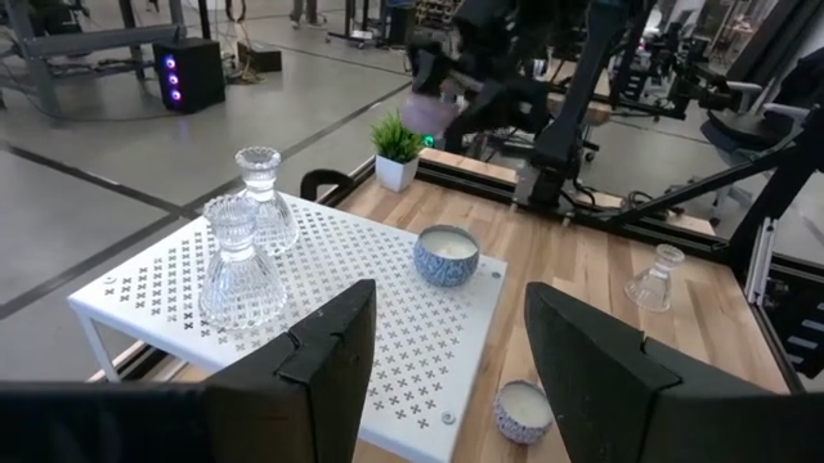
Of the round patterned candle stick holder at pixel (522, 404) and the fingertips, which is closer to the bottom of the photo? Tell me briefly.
The round patterned candle stick holder at pixel (522, 404) is nearer the bottom of the photo than the fingertips.
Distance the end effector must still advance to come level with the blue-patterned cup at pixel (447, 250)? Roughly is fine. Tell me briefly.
27 centimetres in the pointing direction.
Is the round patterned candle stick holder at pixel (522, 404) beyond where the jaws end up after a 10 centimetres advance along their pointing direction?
Yes.
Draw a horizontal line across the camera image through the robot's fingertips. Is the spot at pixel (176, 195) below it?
No.
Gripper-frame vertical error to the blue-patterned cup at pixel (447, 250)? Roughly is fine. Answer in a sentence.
It's 9 centimetres down.
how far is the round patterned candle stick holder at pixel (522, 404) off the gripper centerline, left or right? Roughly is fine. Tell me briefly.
Approximately 10 centimetres right.
